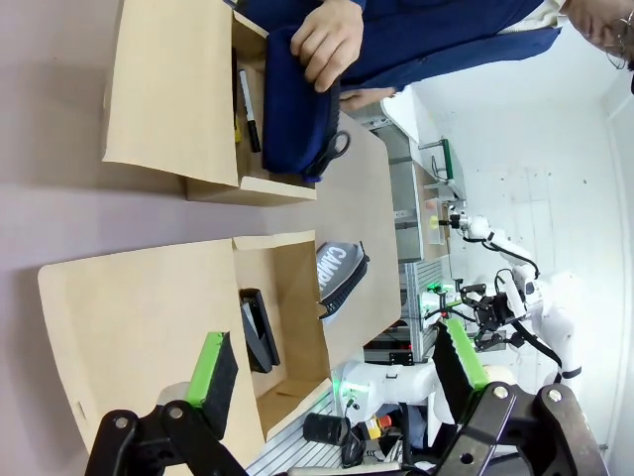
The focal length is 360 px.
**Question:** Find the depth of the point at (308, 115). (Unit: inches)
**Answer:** approx. 18.6 in

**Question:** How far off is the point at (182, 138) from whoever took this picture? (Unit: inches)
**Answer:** approx. 11.7 in

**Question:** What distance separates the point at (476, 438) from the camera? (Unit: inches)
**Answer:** approx. 3.0 in

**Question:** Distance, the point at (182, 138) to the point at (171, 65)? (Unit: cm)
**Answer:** approx. 7.0 cm

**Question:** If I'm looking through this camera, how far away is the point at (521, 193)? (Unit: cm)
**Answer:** approx. 300.1 cm

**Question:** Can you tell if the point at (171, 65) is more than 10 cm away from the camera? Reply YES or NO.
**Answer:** YES

